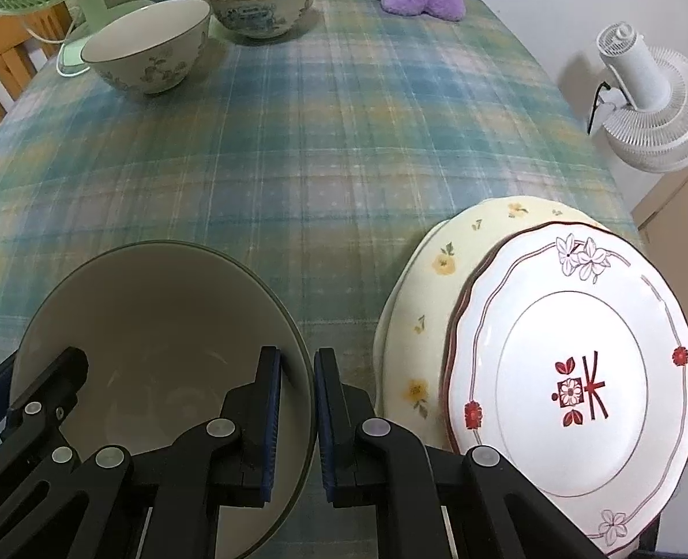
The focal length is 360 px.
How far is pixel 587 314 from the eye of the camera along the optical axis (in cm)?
17.2

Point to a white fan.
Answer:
[655, 104]

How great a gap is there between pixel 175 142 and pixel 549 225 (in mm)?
266

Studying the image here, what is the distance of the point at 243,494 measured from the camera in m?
0.065

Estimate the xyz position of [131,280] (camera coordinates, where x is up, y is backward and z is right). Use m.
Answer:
(-0.001, -0.129, -0.088)

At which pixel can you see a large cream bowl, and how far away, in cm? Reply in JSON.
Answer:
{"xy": [159, 312], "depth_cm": 14.1}

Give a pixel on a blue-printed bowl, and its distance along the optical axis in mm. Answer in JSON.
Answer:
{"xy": [259, 0], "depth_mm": 237}

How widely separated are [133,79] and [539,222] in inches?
12.23

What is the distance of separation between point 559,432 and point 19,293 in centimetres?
35.4

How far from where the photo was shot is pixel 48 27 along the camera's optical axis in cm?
33.2

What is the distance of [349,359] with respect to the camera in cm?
18.4

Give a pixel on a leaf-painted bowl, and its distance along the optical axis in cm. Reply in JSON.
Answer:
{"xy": [147, 40], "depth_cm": 25.2}

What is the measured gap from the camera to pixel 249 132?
24.8cm

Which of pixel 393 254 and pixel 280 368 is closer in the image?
pixel 280 368

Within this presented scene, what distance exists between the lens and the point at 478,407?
0.135m

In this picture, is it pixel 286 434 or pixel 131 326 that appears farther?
pixel 131 326

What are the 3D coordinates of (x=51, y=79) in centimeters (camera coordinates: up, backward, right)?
(26.9, -29.3, -37.9)

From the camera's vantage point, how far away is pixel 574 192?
0.819 ft

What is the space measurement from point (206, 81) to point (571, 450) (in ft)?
1.288

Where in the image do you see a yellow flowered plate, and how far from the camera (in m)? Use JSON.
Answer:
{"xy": [436, 277], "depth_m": 0.160}

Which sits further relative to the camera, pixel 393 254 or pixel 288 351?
pixel 393 254

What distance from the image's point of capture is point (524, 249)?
0.544ft
